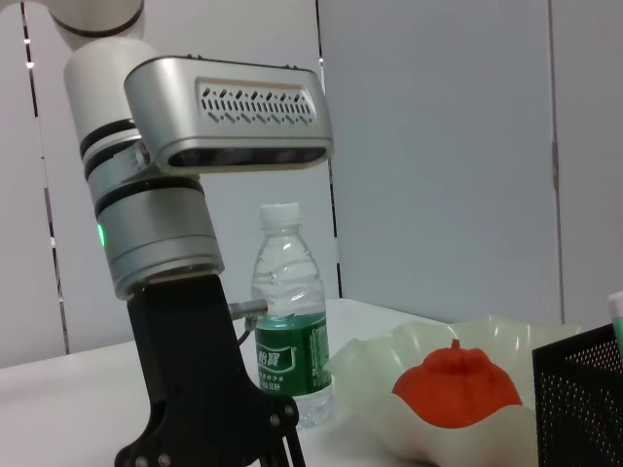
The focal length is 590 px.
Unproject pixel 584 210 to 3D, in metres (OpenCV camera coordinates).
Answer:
(0.256, -0.023, 0.572)

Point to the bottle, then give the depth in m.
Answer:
[289,311], 0.461 m

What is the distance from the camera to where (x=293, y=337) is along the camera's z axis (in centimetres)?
46.0

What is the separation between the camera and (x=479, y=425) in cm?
32.9

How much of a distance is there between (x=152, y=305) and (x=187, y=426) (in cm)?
5.4

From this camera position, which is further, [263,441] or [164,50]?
[164,50]

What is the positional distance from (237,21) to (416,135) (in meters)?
0.312

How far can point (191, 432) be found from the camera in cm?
25.2

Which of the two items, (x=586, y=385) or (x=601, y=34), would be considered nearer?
(x=586, y=385)

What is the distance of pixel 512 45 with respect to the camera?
0.616 metres

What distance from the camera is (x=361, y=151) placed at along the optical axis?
0.861m

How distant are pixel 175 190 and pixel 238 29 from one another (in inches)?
25.14

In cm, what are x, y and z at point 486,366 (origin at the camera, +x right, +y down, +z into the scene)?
(11.3, 8.8, 39.9)

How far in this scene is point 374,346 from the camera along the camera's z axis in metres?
0.509

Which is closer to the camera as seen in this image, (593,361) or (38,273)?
(593,361)

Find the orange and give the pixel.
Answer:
(457, 386)

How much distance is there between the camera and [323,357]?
476mm

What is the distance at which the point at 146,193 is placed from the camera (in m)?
0.267

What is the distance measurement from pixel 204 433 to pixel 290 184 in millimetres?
670
